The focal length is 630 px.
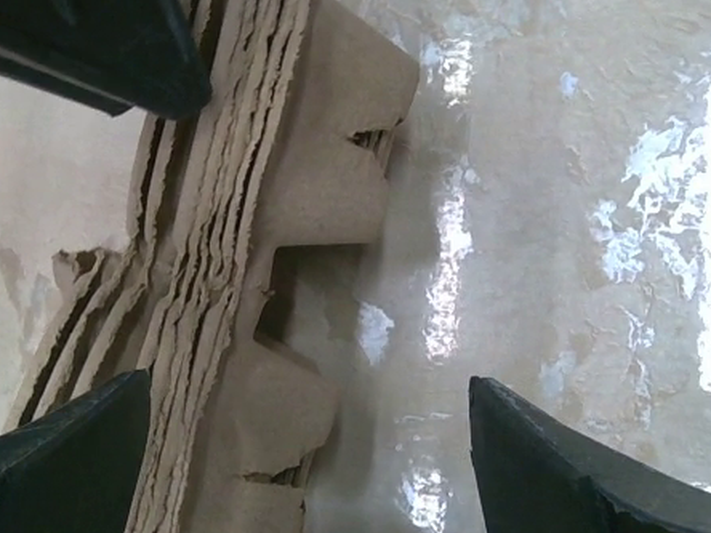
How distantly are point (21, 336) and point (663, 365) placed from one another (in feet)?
0.924

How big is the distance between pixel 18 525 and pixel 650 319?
0.200 m

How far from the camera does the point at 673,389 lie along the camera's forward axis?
8.32 inches

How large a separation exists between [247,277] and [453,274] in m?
0.090

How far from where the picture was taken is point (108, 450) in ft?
0.385

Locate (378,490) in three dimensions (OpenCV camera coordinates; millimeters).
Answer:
(9, 86, 238)

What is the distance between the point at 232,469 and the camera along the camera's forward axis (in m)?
0.184

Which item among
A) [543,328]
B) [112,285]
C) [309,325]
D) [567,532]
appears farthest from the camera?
[309,325]

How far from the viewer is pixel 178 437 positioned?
0.547 ft

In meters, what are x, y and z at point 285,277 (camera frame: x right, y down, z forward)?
(-0.029, 0.005, 0.259)

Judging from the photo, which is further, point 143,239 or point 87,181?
point 87,181

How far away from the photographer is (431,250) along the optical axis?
24.2 cm

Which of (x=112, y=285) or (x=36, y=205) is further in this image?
(x=36, y=205)

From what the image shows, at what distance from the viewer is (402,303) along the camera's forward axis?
24.3cm

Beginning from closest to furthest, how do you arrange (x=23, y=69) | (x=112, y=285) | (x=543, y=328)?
(x=23, y=69) < (x=112, y=285) < (x=543, y=328)

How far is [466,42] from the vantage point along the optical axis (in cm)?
24.7

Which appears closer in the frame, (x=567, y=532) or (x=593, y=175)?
(x=567, y=532)

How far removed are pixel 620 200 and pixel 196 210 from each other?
148mm

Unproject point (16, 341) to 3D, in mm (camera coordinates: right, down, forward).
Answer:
(-166, 37, 299)

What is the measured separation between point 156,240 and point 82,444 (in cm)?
7.6

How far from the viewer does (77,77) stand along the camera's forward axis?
0.130 metres

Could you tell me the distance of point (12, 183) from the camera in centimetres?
31.1

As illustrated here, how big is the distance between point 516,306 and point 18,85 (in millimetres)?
270
